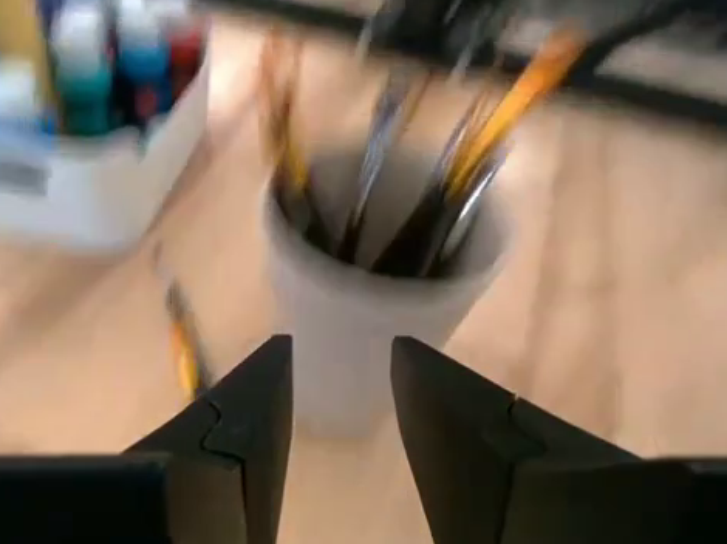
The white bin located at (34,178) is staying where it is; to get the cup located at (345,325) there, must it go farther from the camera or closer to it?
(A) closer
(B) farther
(B) farther
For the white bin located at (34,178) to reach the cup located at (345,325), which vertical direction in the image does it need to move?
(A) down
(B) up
(A) down
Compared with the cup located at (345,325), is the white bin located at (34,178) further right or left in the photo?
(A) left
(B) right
(A) left
